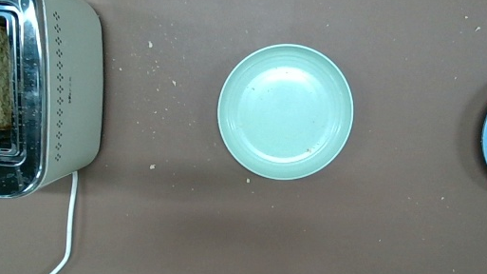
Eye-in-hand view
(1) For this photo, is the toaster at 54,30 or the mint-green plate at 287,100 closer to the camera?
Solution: the toaster
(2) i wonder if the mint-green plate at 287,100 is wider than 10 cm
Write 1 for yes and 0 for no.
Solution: 1
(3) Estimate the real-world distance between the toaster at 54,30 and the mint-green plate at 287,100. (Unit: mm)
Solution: approximately 319 mm
